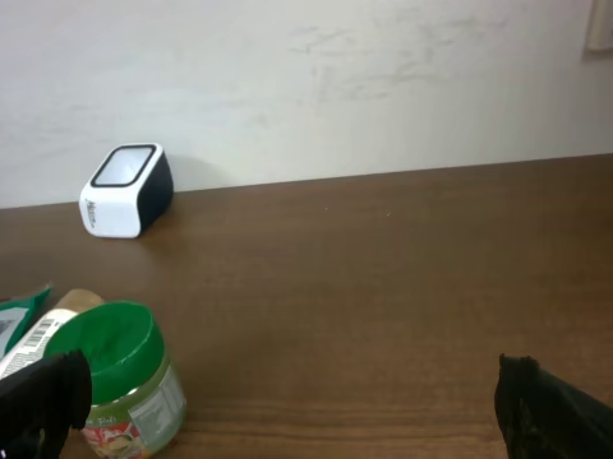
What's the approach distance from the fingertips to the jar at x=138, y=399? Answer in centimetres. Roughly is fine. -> 11 centimetres
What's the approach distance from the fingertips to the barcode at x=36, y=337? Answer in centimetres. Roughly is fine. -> 18 centimetres
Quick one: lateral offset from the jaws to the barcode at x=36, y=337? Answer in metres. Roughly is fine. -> left: 0.19 metres
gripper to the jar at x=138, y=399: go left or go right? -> left
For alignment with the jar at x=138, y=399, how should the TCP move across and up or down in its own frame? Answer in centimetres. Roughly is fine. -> left: 8 centimetres, down: 12 centimetres
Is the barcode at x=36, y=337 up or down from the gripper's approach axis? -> down
